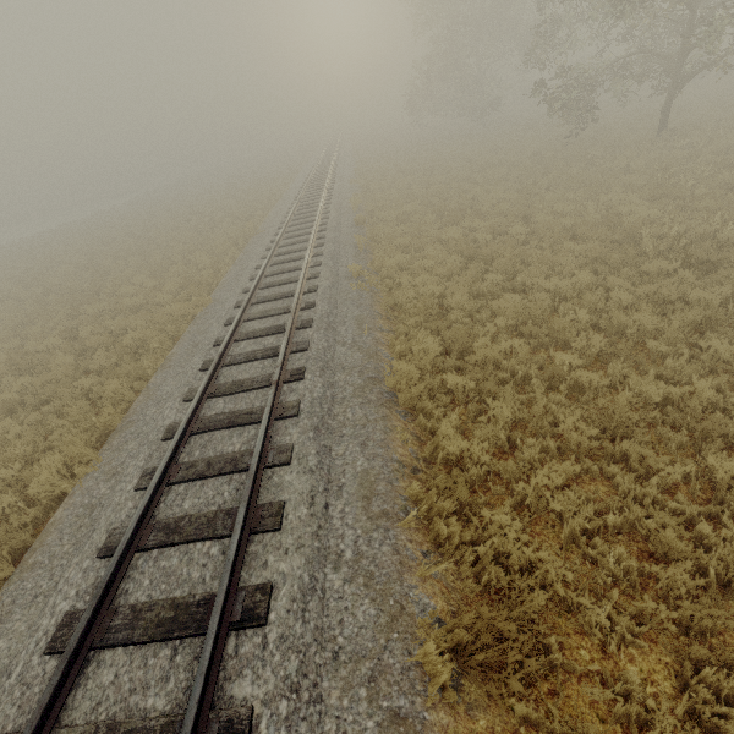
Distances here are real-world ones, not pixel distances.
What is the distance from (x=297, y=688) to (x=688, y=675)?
135 inches

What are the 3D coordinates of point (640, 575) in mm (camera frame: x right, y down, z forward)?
(2996, 2289, 4350)

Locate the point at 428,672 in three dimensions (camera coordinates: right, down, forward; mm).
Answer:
(568, 2823, 3625)

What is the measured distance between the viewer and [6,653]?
441 centimetres

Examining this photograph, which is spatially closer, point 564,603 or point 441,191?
point 564,603

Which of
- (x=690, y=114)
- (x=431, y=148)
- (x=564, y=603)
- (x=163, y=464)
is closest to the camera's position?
(x=564, y=603)

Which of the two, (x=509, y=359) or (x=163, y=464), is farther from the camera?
(x=509, y=359)

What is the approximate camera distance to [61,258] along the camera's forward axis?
81.0 feet

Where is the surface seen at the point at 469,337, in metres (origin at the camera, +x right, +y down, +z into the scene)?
(2.10, -0.62, 8.15)

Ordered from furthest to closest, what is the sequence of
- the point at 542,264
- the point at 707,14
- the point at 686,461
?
1. the point at 707,14
2. the point at 542,264
3. the point at 686,461

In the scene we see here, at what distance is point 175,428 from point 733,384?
9.36 meters

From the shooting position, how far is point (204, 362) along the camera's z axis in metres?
8.84

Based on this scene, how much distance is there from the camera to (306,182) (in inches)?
1083

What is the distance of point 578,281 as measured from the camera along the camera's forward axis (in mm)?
9428

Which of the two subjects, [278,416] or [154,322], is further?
[154,322]

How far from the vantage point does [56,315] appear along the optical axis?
15973 mm

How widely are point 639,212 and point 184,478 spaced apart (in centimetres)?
1369

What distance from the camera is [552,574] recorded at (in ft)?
13.5

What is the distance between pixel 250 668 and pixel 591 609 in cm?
334

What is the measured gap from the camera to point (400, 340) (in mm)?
8377
